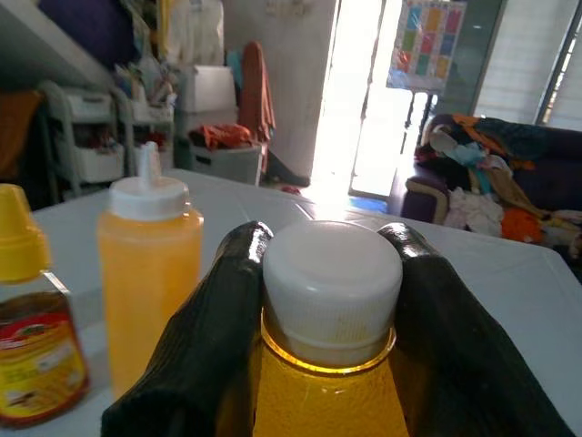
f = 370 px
The range offset of the spot at pixel 96,379 beyond the spot at pixel 149,201 is 87 millimetres.
The camera is separated from the spot at pixel 18,307 by 201 millimetres.
Ranking the spot at pixel 139,252 and the spot at pixel 337,302 by depth, the farther comes out as the spot at pixel 139,252.
Looking through the camera, the spot at pixel 146,198 is about 181 millimetres away.
The spot at pixel 148,180 lies at roughly 187 millimetres from the camera.
A string stretched from the spot at pixel 146,198 to the spot at pixel 96,379 would measure 170 millimetres.
